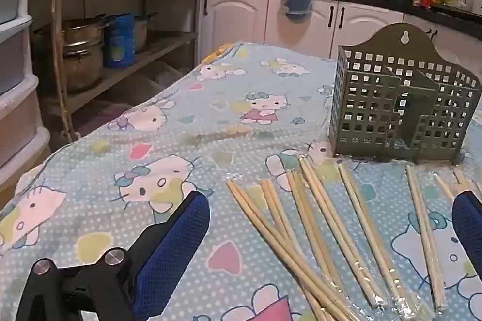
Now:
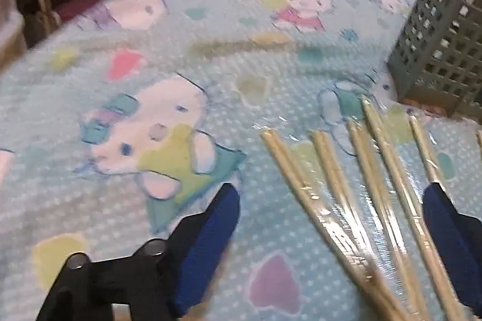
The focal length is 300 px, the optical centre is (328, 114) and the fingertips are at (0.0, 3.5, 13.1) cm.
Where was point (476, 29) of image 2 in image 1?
[368, 87]
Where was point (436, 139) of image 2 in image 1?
[361, 176]
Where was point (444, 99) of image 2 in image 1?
[369, 148]
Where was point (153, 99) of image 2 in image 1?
[159, 168]
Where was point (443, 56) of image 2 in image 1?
[354, 115]
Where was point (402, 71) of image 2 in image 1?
[333, 136]
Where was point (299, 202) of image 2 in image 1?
[246, 215]
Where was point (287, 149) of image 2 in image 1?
[242, 189]
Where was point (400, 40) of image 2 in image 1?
[331, 116]
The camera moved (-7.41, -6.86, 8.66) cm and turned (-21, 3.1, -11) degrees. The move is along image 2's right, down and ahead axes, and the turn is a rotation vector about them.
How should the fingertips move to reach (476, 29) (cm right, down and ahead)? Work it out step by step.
In image 1: (368, 87)
Lens distortion: too large to triangulate
Depth by eye: about 21.1 cm
Right of the camera: about 11.7 cm
Down from the camera: about -6.8 cm
From the fingertips = (right, down, depth) - fingertips = (11.7, -6.8, 21.1) - (0.0, 3.5, 13.1) = (11.7, -10.3, 8.0) cm
Would closing now pinch that exact spot? no
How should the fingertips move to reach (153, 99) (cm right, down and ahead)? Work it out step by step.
In image 1: (159, 168)
Lens distortion: too large to triangulate
Depth by eye: about 16.9 cm
Right of the camera: about -11.3 cm
Down from the camera: about -1.0 cm
From the fingertips = (right, down, depth) - fingertips = (-11.3, -1.0, 16.9) - (0.0, 3.5, 13.1) = (-11.3, -4.5, 3.8) cm
Would closing now pinch that exact spot? no
